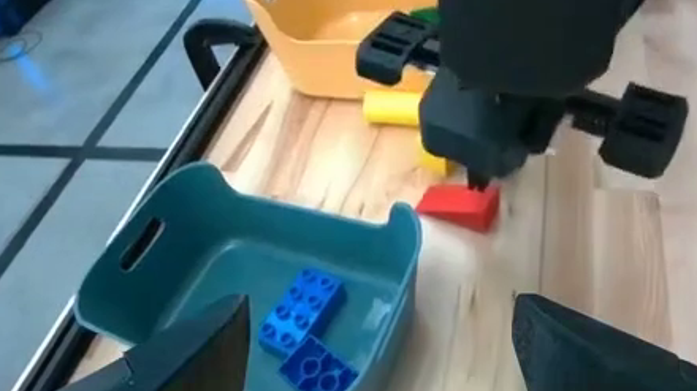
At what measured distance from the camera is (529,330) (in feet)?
0.32

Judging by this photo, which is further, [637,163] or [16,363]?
[16,363]

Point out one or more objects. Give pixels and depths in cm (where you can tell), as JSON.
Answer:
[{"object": "yellow plastic bin", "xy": [320, 35]}, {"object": "teal plastic bin", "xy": [168, 258], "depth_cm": 39.2}, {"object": "small red plastic brick", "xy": [460, 203], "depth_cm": 39.7}]

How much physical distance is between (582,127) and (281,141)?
0.30 metres

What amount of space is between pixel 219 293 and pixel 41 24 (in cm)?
347.9

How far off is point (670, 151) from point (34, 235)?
6.888ft

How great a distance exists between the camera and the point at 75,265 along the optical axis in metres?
1.72

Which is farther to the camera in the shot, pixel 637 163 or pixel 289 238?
pixel 289 238

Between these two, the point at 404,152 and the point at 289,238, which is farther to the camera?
the point at 404,152

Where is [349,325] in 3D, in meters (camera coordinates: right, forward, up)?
(0.000, 0.357, -0.092)

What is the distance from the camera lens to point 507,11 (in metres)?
0.18

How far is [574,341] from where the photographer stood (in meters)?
0.08

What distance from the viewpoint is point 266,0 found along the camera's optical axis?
52.4 cm

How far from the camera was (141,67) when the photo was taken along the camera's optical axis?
2540mm

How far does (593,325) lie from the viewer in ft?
0.28

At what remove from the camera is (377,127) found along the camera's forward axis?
0.50 m

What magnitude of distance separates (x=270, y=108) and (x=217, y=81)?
0.07 metres

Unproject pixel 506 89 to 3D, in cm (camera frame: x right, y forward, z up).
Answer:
(5.9, 19.5, 3.9)
